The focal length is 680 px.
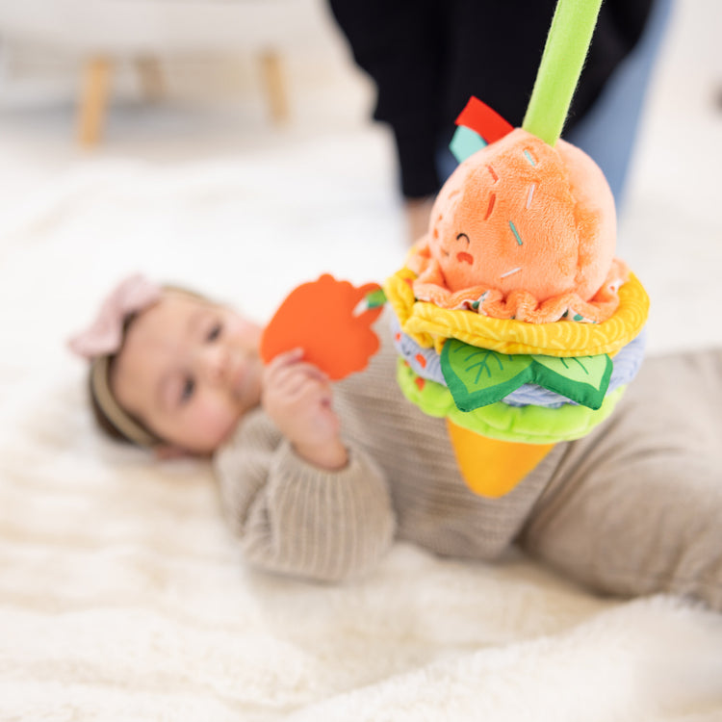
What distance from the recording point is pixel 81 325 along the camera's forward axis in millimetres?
1086

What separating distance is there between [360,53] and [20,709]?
3.23ft

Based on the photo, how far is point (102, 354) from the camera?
832 millimetres

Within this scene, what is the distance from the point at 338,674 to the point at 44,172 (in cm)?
173

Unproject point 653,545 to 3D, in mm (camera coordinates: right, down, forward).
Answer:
(254, 160, 591)

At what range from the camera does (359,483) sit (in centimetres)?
63

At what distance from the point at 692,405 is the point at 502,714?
1.37 ft

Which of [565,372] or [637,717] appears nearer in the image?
[565,372]

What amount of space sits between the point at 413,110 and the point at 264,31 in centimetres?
108

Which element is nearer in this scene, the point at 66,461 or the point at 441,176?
the point at 66,461

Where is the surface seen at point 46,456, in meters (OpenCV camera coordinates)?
(-0.37, 0.11, 0.81)

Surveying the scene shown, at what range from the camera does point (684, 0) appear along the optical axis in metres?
2.39

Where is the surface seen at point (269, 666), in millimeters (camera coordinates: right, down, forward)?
(-76, 254, 565)

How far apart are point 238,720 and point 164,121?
2.22 m

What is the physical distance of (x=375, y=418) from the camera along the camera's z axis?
2.29ft

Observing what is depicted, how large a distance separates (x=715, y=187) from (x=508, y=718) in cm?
133

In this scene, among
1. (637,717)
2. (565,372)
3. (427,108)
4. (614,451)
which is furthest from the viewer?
(427,108)

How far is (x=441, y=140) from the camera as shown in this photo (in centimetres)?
123

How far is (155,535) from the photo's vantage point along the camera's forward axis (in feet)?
2.31

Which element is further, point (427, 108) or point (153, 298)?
point (427, 108)

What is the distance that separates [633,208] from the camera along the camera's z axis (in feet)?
4.42

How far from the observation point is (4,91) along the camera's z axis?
8.01 ft

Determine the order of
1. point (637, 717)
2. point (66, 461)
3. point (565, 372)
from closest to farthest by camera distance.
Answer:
point (565, 372)
point (637, 717)
point (66, 461)
